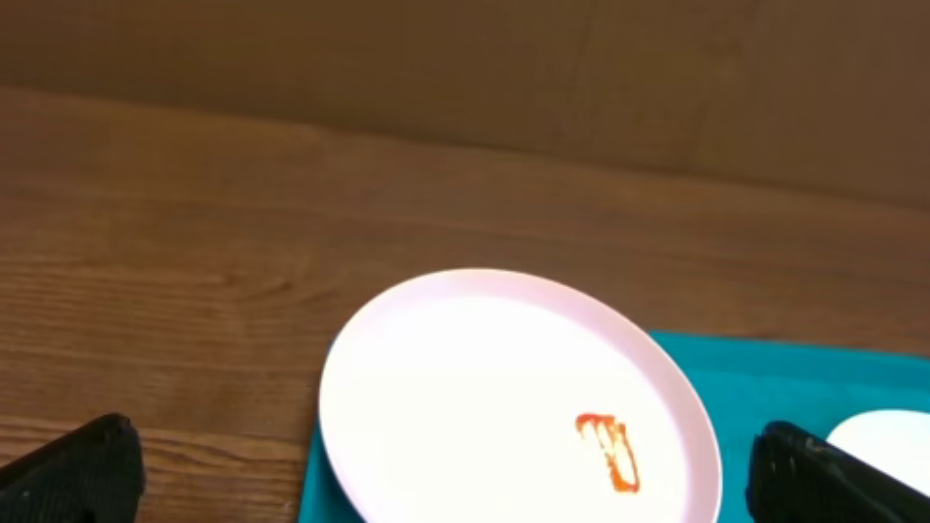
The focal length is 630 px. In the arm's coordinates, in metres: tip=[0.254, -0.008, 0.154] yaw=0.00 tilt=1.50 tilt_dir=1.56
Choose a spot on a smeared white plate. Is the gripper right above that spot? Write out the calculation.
Smeared white plate: pixel (502, 409)
Going straight down, the gripper lands: below the image
Gap right in the image ≈ 0.054 m
Gap up in the image ≈ 0.156 m
Image right, in the arm's axes = (cos(yaw), sin(yaw)) = (cos(0.00), sin(0.00)) = (1.000, 0.000)
Image up, in the arm's axes = (-sin(yaw), cos(yaw)) = (0.000, 1.000)
Move = gap right * image right + gap up * image up = 0.054 * (1.000, 0.000) + 0.156 * (0.000, 1.000) = (0.054, 0.156) m
Goal = tip + move = (0.254, -0.008) + (0.054, 0.156) = (0.308, 0.148) m
Distance to move = sqrt(0.054^2 + 0.156^2) = 0.165 m
Lined up (within 0.02 m)? 0.165 >= 0.02, so no
